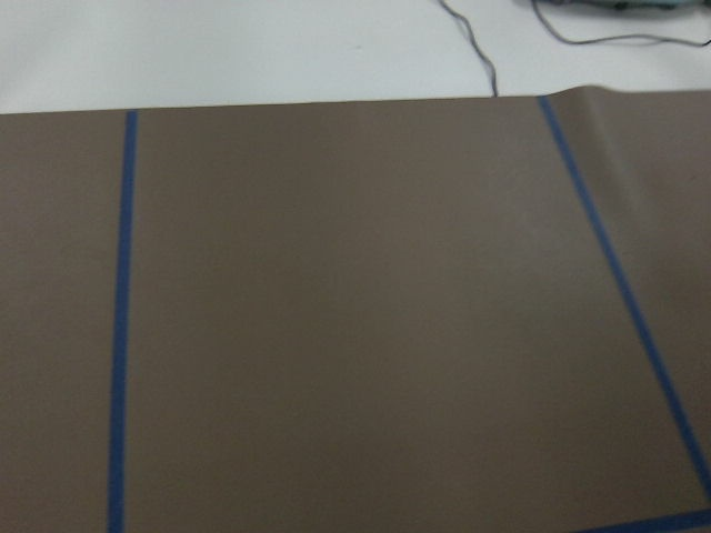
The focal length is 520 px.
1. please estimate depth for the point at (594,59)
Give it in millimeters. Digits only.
716
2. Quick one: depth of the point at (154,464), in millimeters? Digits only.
338
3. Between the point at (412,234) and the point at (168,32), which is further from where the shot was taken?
point at (168,32)
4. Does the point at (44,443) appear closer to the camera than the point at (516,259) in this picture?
Yes.
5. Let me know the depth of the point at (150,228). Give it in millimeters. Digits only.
416
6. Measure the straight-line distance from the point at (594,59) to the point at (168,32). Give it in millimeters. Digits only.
574
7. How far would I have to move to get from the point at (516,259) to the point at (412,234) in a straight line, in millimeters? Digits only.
89
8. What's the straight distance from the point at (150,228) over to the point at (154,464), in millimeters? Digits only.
182
